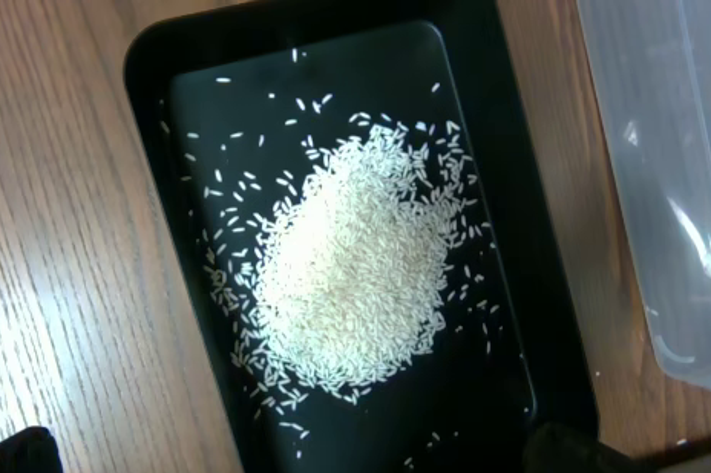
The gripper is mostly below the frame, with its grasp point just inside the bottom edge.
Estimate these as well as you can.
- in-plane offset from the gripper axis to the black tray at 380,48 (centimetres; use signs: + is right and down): 5.0, -6.5
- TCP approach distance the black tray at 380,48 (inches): 9.2
